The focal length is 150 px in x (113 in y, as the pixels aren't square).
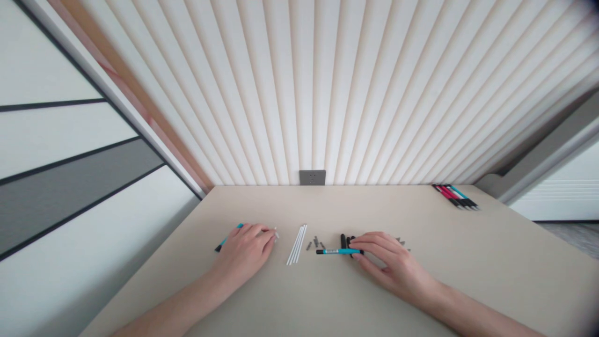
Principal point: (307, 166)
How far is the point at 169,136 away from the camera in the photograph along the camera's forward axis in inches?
15.22

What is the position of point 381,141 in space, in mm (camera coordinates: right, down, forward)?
(524, -230, 1045)

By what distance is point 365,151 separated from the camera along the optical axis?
1147 mm

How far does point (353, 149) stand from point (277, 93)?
69.3 centimetres

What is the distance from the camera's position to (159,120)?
35.4 cm

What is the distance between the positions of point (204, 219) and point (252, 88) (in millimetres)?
807

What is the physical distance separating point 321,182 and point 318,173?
50 mm

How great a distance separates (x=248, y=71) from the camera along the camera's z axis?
71.1 centimetres

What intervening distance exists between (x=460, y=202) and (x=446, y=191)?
5.1 cm

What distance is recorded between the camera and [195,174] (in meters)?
0.493

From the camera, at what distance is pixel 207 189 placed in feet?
1.818

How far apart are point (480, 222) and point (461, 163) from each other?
22.8cm

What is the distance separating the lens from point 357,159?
118.1cm

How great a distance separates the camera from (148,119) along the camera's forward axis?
350 mm

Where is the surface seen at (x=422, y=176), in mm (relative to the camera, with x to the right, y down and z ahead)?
(410, 50, 525)

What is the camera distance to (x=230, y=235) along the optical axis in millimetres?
299

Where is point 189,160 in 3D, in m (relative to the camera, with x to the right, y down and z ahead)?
(-0.356, -0.023, 0.449)
